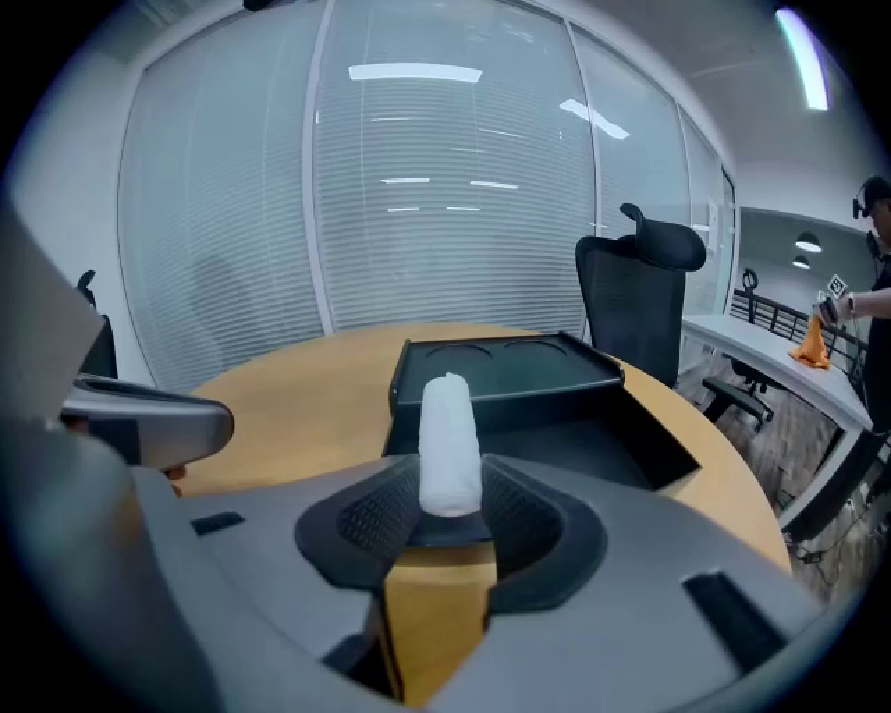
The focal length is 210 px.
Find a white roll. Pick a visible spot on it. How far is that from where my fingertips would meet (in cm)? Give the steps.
Where the fingertips would meet: pixel (434, 454), depth ≈ 10.7 cm
White roll: pixel (447, 444), depth ≈ 11.2 cm
Ahead = object depth - fingertip depth = 11.2 - 10.7 = 0.5 cm
Right of the fingertips ≈ 0.7 cm
Down from the fingertips ≈ -0.3 cm
Total distance = sqrt(ahead^2 + right^2 + down^2) = sqrt(0.5^2 + 0.7^2 + (-0.3)^2) = 0.9 cm
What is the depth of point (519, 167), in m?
0.57
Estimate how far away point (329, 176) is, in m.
0.46
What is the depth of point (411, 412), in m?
0.17
